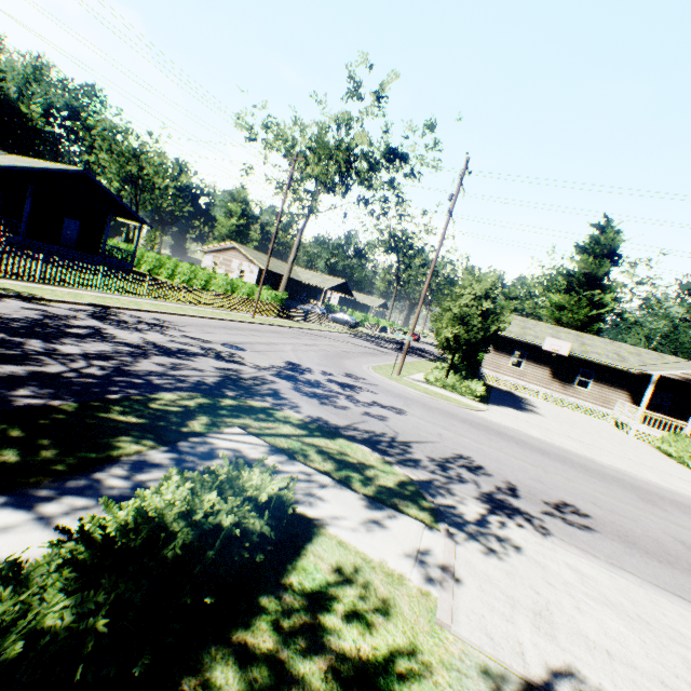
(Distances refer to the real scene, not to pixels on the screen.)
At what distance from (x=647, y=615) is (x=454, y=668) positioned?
12.2ft

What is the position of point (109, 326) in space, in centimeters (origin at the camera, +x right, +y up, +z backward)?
(-807, 65, -1181)

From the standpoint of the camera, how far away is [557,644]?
3.99 metres

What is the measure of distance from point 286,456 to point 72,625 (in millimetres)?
4148

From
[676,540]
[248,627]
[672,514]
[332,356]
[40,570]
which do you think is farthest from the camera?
[332,356]

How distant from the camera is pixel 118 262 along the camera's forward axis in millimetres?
28359

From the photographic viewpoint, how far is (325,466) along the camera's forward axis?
20.9 feet

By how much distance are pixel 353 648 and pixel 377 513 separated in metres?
2.19

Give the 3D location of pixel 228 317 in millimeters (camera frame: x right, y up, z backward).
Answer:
(-7359, 1729, -21703)

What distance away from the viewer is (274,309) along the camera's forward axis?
102 feet

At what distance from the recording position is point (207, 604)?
10.7 feet

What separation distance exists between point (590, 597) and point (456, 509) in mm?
2130

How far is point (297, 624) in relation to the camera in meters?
3.32

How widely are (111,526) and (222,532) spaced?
918 millimetres

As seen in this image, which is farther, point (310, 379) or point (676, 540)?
point (310, 379)

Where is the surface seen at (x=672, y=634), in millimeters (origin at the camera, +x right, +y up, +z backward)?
(4446, -3932, -4703)

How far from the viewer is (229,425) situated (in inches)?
270

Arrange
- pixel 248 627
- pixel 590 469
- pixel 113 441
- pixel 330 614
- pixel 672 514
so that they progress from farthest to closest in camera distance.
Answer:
1. pixel 590 469
2. pixel 672 514
3. pixel 113 441
4. pixel 330 614
5. pixel 248 627

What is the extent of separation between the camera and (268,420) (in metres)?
7.69

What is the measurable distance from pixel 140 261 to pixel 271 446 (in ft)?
131

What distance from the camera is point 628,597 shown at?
17.3ft

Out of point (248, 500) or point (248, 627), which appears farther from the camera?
point (248, 500)
